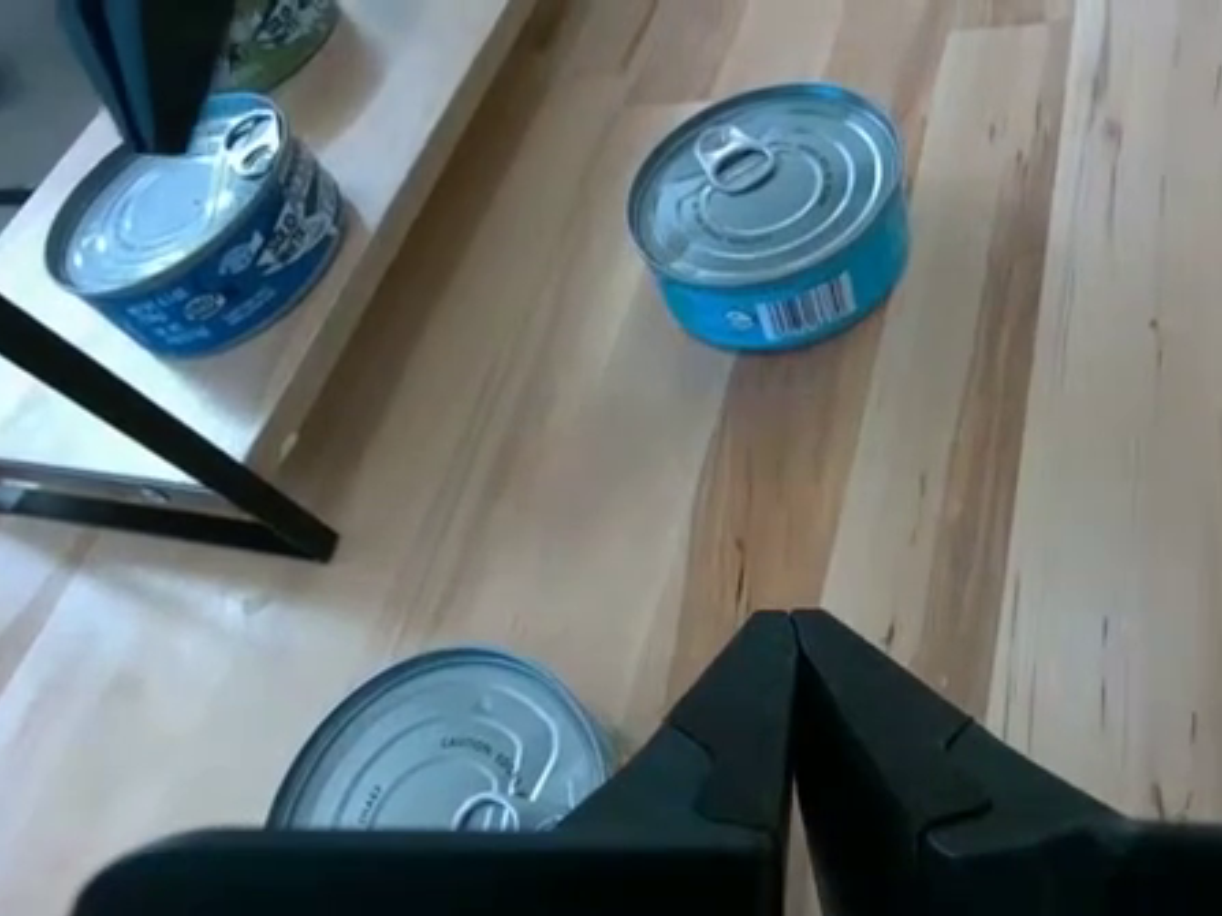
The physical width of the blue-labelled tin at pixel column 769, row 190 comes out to 7.8 centimeters.
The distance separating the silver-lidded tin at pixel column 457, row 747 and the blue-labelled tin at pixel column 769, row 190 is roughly 17.8 centimeters.
